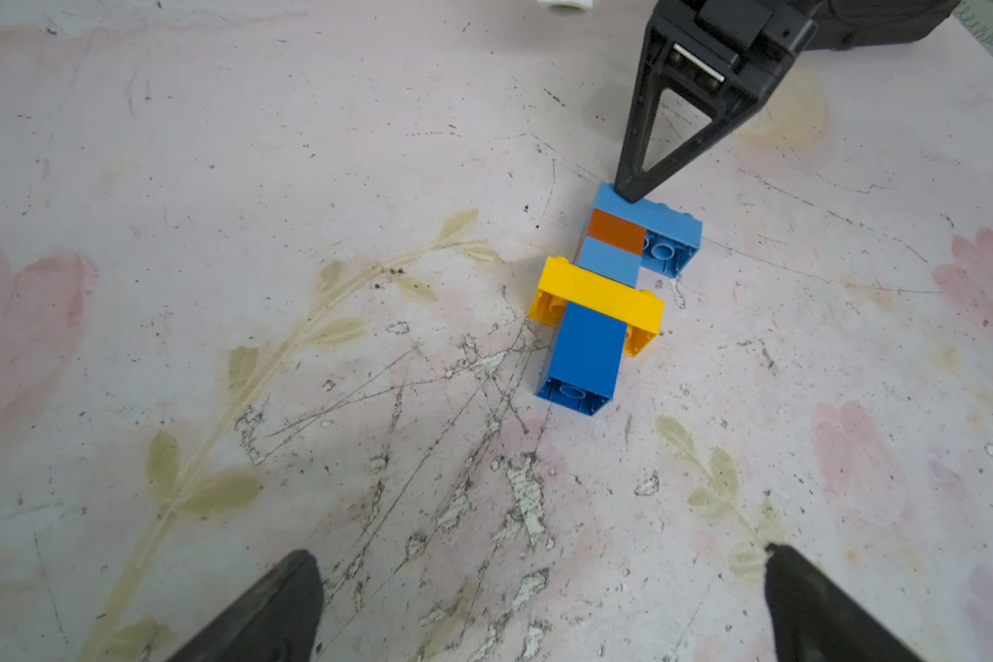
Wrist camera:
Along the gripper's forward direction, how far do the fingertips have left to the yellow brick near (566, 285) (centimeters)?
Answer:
roughly 14.6 cm
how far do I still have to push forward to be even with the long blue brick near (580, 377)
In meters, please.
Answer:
roughly 0.112 m
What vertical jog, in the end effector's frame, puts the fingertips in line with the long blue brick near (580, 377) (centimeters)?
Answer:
down: 2.9 cm
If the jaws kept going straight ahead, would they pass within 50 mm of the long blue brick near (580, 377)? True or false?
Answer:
true
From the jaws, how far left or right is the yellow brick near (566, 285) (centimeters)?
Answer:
right: 1.2 cm
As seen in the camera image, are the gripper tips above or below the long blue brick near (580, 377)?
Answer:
below
